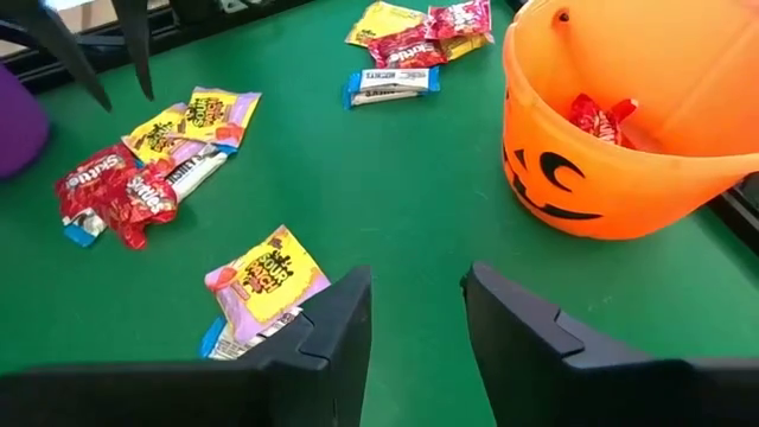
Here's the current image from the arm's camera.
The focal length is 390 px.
**Question:** If a tool sweeps the red candy packet located at column 401, row 49 leftward in the camera image, does the red candy packet located at column 401, row 49 get closer to the yellow packet located at column 273, row 278?
**Answer:** yes

**Question:** Which of the yellow packet located at column 273, row 278 or the red candy packet located at column 401, row 49 would come nearer the other if slid rightward in the camera's view?
**Answer:** the yellow packet

**Question:** Someone directly behind the camera, looking where it looks, wants to face the orange bucket located at column 665, row 53. Should they turn left or right?
**Answer:** right

